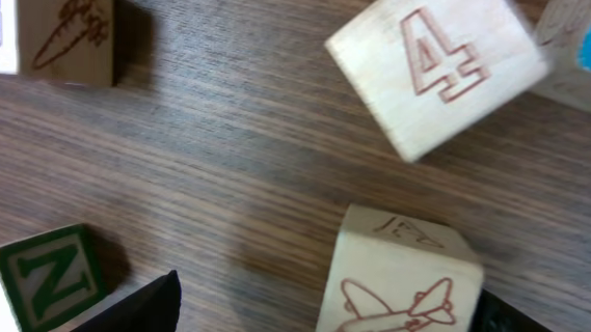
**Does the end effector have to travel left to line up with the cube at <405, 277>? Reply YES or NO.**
NO.

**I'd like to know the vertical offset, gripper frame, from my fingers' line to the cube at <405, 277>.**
21 millimetres up.

